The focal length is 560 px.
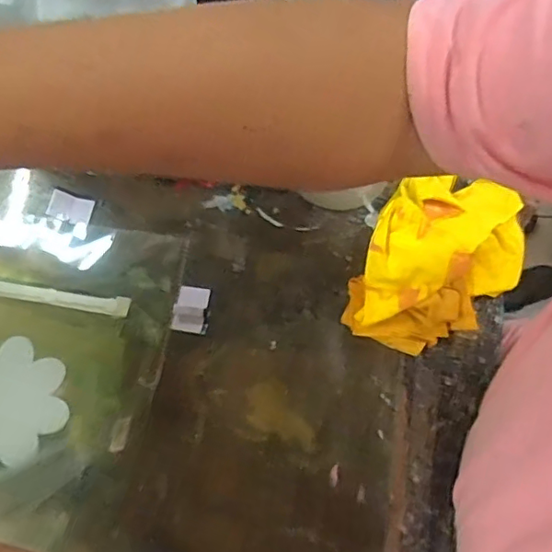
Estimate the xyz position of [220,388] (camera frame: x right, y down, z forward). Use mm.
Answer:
(-60, 122, 604)

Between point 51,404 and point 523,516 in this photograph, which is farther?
point 51,404

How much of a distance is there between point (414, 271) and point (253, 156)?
9.64 inches

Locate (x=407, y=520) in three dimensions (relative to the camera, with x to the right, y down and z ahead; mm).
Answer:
(101, 188, 429)

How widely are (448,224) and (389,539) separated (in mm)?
256

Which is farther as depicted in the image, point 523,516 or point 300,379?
point 300,379

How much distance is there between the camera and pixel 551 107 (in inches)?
9.30

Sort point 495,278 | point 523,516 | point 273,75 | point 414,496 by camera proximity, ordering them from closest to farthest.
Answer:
point 273,75, point 523,516, point 414,496, point 495,278

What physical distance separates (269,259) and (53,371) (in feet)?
0.675

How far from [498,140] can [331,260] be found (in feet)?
0.862

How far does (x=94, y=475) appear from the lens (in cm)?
43.9

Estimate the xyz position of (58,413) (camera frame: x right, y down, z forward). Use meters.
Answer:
(-0.179, 0.113, 0.459)

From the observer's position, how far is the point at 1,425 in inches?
17.84

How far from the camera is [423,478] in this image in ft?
1.445

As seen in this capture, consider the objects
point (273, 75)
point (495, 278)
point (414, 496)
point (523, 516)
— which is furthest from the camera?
point (495, 278)

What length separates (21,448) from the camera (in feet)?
1.464

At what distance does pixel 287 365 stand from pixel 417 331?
0.166 metres

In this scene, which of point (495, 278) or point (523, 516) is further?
point (495, 278)

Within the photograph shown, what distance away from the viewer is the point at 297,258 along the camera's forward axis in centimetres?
50.0

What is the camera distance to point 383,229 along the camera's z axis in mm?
484

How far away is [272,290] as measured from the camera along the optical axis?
0.491 metres

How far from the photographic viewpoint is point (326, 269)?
500 millimetres
